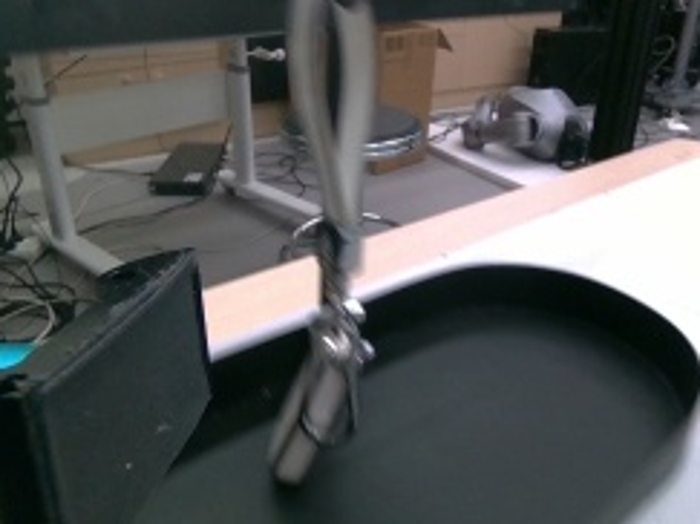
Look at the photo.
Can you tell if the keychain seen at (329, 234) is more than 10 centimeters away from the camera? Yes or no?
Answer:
yes
